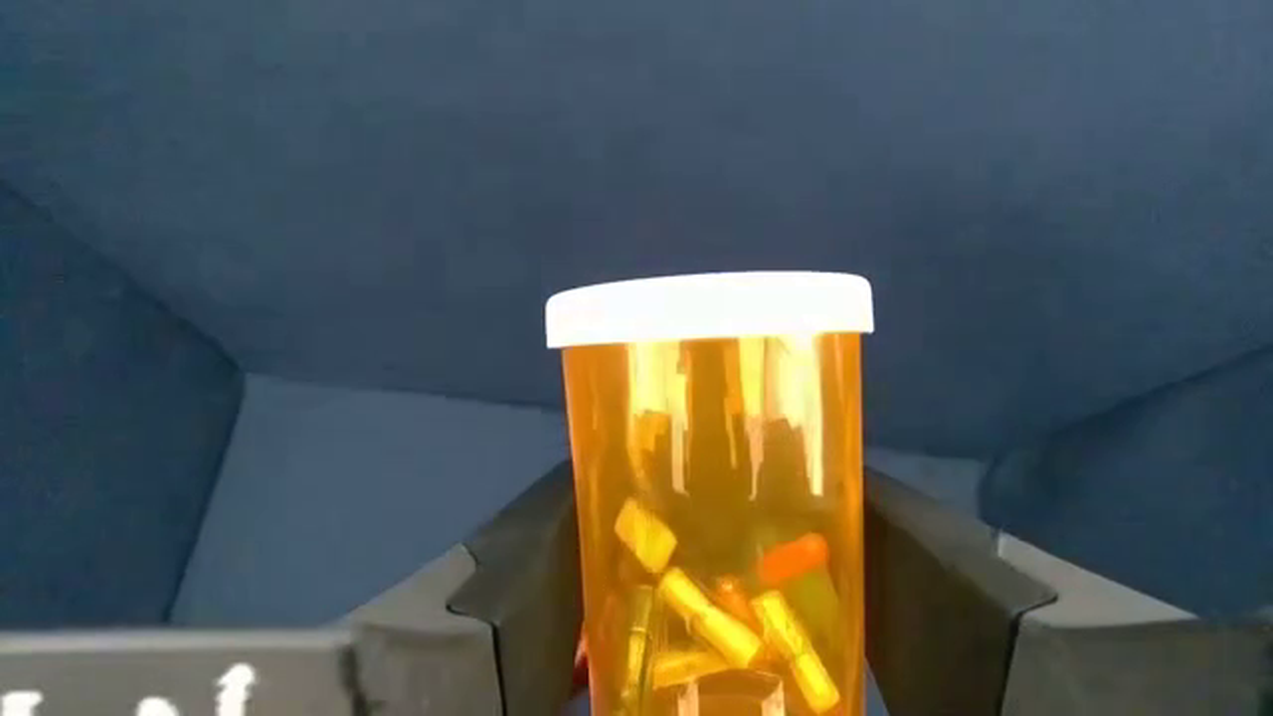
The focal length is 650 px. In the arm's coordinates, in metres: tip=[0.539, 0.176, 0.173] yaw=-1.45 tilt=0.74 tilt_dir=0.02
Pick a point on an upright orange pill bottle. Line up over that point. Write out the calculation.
Upright orange pill bottle: pixel (711, 488)
Where the gripper would land: (701, 477)
Error right in the image: about -0.004 m
Error up in the image: about -0.009 m
Image right, in the arm's axes = (cos(yaw), sin(yaw)) = (cos(-1.45), sin(-1.45)) = (0.121, -0.993)
Image up, in the arm's axes = (-sin(yaw), cos(yaw)) = (0.993, 0.121)
Move = error right * image right + error up * image up = -0.004 * (0.121, -0.993) + (-0.009) * (0.993, 0.121) = (-0.009, 0.003) m
Target = tip + move = (0.539, 0.176) + (-0.009, 0.003) = (0.530, 0.179) m
Distance to move = sqrt((-0.009)^2 + 0.003^2) = 0.009 m
Lined up to begin with (within 0.02 m)? 0.009 < 0.02, so yes
